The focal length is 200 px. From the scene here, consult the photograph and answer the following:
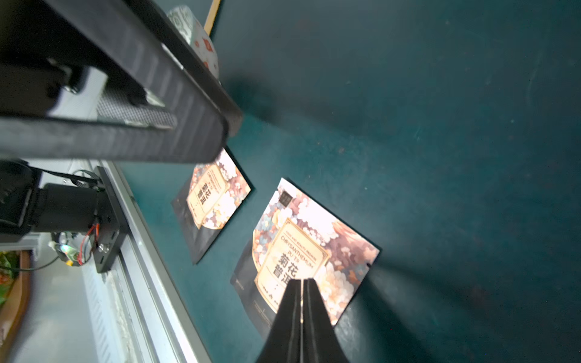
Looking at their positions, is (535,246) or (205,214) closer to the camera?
(535,246)

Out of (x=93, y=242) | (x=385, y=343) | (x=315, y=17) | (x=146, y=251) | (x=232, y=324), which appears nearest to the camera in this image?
(x=385, y=343)

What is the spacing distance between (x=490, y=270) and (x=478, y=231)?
0.051 feet

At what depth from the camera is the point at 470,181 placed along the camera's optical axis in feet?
0.33

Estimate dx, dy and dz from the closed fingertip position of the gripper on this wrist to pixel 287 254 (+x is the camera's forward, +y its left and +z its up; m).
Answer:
(0.042, 0.007, 0.002)

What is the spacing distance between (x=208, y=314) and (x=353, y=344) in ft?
0.39

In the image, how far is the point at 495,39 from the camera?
107 millimetres

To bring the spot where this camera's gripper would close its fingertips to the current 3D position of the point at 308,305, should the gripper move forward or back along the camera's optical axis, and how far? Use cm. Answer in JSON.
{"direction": "back", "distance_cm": 1.9}

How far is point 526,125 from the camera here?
0.306 feet

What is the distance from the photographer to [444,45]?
12.0 cm

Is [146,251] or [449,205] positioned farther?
[146,251]

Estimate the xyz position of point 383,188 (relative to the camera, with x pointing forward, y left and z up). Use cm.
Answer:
(11.9, -5.0, -0.6)

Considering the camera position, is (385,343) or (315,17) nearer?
(385,343)

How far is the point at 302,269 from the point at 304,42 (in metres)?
0.17

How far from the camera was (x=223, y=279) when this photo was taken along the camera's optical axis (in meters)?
0.17

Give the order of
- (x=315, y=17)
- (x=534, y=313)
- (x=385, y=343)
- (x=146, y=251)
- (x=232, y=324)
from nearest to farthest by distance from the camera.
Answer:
(x=534, y=313) < (x=385, y=343) < (x=232, y=324) < (x=315, y=17) < (x=146, y=251)

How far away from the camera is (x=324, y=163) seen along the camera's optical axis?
0.465ft

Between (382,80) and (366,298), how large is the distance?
12.4cm

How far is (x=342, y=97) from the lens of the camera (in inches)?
5.77

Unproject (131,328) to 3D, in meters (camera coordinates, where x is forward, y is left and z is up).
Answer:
(0.212, 0.173, -0.148)

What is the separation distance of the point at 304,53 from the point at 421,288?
6.97 inches

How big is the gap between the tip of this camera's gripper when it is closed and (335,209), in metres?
0.05

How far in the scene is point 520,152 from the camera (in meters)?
0.09

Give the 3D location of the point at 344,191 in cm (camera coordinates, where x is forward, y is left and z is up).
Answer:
(13.0, -3.1, -0.9)

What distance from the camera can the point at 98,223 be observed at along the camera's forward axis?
0.28 meters

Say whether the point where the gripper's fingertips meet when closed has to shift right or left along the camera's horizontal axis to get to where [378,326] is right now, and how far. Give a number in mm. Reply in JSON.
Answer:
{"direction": "right", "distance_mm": 41}

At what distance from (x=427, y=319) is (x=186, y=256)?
0.20 m
